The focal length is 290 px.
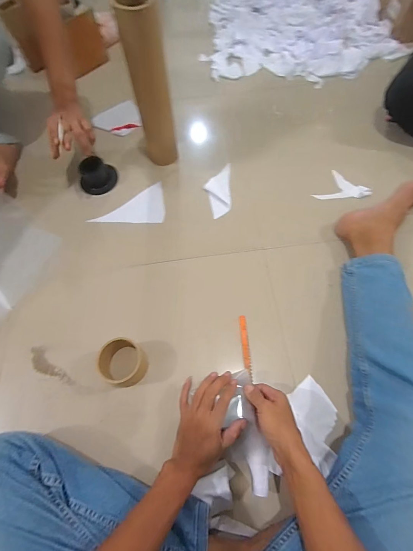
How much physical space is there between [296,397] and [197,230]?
0.446m

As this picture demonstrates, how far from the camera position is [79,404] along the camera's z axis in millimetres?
561

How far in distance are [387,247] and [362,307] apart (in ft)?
0.526

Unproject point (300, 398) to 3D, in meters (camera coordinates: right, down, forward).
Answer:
(0.183, 0.239, 0.557)

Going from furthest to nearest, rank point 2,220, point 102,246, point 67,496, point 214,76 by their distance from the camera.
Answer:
1. point 214,76
2. point 2,220
3. point 102,246
4. point 67,496

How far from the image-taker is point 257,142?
89.0cm

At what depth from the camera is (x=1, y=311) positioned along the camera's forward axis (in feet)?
2.202

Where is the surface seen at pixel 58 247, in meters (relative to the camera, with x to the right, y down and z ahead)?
(-0.359, -0.067, 0.699)

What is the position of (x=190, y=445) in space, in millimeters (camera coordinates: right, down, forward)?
(-25, 282, 479)

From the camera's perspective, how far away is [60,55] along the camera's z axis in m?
0.666

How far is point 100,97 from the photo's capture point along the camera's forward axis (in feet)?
3.697

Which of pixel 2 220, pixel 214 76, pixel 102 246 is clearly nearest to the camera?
pixel 102 246

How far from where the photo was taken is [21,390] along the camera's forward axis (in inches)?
23.24

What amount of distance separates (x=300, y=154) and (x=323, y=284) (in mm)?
441

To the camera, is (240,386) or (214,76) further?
(214,76)

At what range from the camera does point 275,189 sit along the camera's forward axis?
791 millimetres

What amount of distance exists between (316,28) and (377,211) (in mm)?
887

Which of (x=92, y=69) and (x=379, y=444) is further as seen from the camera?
(x=92, y=69)

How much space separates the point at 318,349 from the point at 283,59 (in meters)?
1.024

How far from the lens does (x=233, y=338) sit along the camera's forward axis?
0.624 m

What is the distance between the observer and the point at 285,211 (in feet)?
2.459

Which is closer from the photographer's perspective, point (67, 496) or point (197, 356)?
point (67, 496)

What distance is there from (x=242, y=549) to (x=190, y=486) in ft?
0.374
